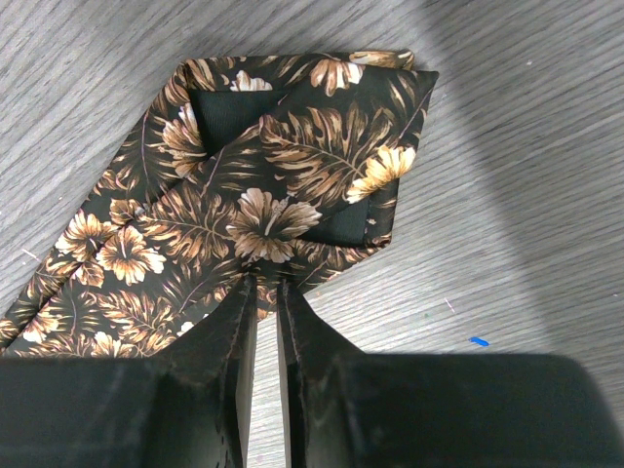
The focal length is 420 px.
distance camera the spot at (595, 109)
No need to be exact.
Close to 11 cm.

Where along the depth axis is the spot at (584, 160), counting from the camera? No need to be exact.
12 cm, roughly.

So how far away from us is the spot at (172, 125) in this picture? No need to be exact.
Approximately 11 cm.

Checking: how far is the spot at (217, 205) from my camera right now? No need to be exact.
Depth: 13 cm.

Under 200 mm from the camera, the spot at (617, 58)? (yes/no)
Yes

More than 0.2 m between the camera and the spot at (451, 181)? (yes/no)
No

